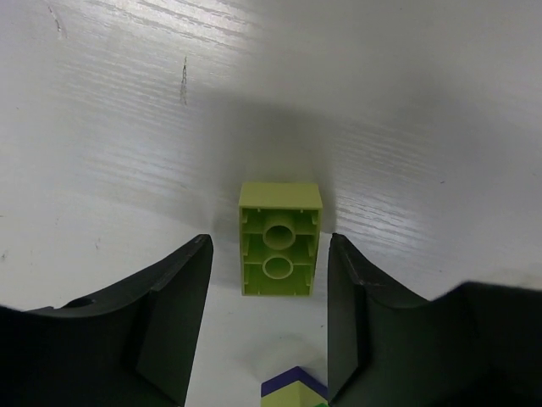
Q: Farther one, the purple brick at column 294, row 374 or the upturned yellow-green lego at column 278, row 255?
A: the purple brick
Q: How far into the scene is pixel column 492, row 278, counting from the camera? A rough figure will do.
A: 17cm
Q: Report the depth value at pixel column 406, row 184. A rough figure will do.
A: 14cm
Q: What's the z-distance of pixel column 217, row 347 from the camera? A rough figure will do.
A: 20cm
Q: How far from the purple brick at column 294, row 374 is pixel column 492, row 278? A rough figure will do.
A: 13cm
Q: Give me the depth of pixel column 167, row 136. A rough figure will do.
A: 13cm
